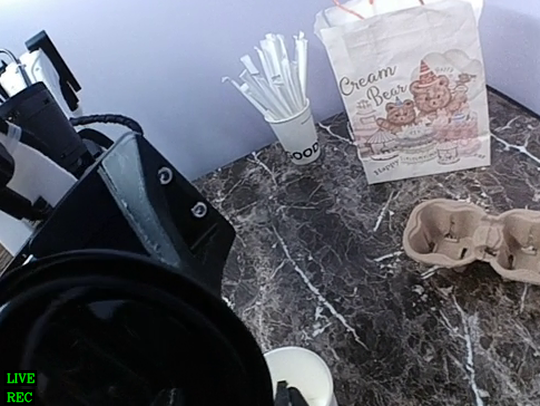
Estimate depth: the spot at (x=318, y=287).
20.0 inches

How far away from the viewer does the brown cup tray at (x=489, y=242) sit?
15.6 inches

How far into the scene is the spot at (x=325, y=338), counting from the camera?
17.4 inches

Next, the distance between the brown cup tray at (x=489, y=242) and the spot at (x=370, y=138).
9.5 inches

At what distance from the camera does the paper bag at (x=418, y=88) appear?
19.1 inches

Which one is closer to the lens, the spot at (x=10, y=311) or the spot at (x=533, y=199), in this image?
The spot at (x=10, y=311)

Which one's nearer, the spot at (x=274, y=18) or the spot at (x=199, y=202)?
The spot at (x=199, y=202)

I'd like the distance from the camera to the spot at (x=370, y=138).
22.1 inches

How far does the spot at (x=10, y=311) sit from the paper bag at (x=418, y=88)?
20.6 inches

